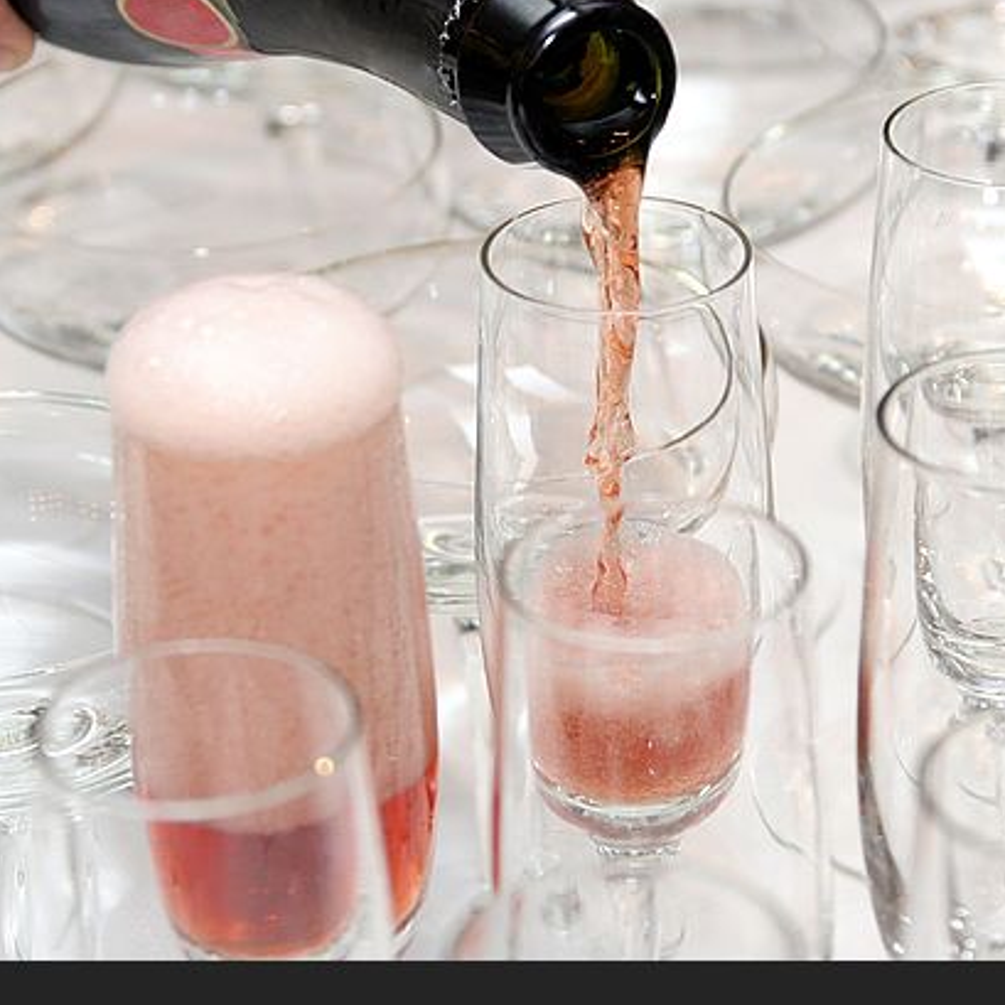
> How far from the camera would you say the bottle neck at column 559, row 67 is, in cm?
80.1 cm
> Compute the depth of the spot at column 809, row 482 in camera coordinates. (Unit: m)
0.909 m
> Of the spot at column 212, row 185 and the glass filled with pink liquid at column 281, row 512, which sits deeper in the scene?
The spot at column 212, row 185
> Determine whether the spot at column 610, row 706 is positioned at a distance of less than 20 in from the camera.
Nope
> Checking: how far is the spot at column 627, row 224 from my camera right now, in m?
0.803 m
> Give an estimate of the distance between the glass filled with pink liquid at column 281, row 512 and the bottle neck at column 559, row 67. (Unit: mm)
122 mm
